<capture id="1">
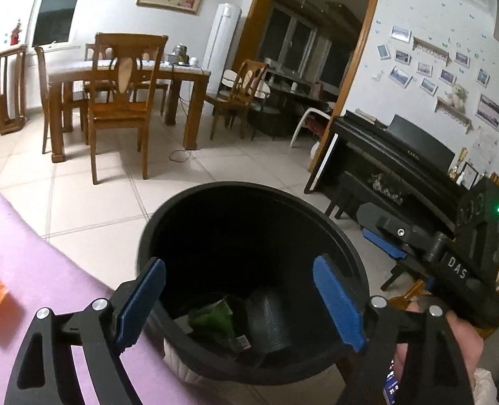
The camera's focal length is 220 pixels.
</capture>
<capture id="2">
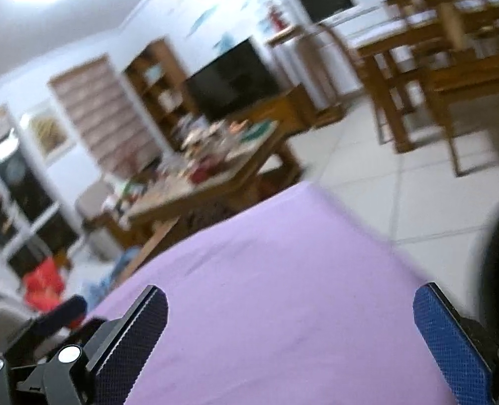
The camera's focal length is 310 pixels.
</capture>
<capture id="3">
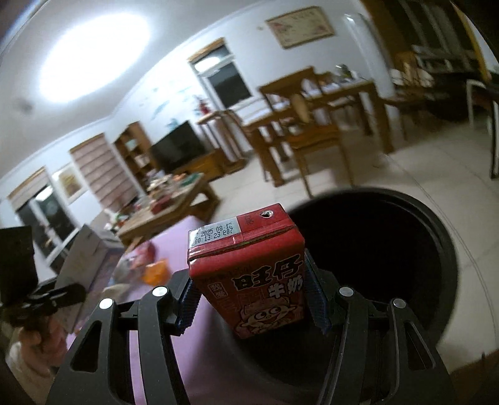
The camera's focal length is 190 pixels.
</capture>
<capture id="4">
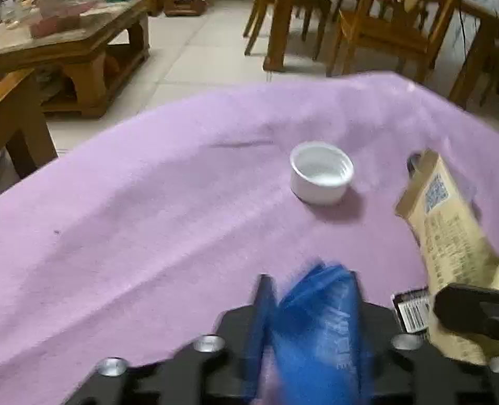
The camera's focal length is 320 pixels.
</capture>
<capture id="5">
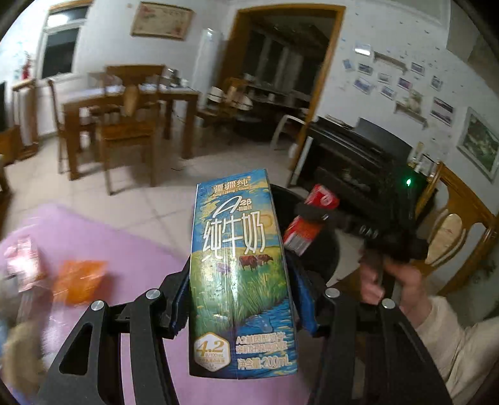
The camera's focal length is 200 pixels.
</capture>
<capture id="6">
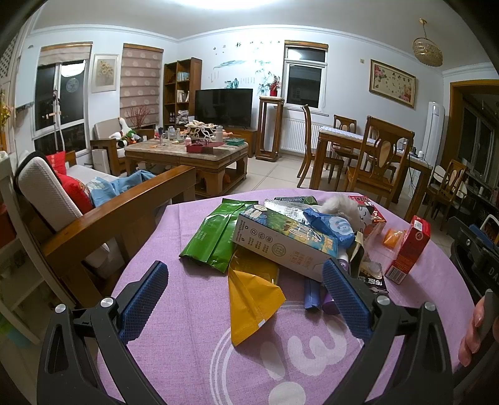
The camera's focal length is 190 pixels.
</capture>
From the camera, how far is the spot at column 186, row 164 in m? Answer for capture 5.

About 2.0 m

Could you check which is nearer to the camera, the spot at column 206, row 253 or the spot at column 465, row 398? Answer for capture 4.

The spot at column 465, row 398

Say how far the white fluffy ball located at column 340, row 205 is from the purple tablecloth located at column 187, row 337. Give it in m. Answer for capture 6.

About 0.3 m

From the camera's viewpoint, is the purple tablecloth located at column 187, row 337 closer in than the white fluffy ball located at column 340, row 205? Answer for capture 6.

Yes

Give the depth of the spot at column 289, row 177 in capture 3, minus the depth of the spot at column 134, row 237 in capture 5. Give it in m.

1.9 m

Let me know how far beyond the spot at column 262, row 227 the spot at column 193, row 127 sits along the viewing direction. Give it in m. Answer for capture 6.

About 1.9 m

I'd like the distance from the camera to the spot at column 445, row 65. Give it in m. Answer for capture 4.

About 2.3 m

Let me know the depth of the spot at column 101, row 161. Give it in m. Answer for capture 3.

About 3.2 m

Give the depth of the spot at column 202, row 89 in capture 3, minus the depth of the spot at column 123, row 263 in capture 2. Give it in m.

1.8 m

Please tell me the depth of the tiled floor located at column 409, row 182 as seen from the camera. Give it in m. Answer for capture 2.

About 1.5 m

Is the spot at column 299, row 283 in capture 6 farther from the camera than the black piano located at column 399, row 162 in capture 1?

No

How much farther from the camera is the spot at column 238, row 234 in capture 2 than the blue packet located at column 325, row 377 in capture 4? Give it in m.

0.3 m

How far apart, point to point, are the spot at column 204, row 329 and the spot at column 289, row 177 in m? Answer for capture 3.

About 2.0 m

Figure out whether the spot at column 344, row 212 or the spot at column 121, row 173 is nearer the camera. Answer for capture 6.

The spot at column 344, row 212

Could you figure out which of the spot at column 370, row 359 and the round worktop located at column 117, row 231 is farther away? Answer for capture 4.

The round worktop located at column 117, row 231

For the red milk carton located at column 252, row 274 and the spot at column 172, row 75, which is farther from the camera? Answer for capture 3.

The spot at column 172, row 75

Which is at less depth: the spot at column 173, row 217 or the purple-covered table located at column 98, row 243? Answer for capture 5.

The purple-covered table located at column 98, row 243

